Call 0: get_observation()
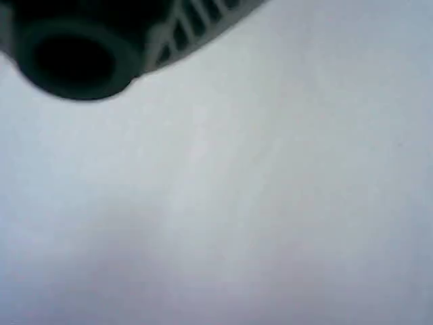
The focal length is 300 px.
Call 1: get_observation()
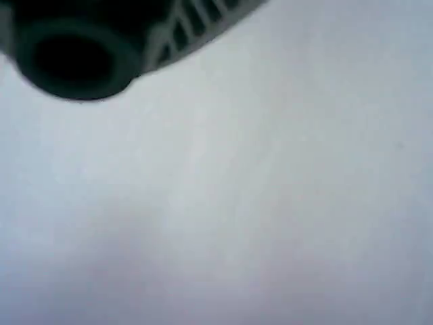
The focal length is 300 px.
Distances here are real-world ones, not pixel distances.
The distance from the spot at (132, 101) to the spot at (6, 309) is 8.0 inches.
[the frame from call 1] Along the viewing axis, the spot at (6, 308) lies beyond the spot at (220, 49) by 2.8 inches.
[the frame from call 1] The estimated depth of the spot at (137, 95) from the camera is 7.0 inches.
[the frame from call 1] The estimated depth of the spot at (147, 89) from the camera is 7.0 inches.
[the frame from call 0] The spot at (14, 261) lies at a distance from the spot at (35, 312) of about 1.9 inches.
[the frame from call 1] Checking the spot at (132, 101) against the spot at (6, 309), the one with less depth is the spot at (132, 101).
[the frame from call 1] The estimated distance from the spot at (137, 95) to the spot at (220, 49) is 2.1 inches.
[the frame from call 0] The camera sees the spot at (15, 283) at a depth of 9.1 inches.
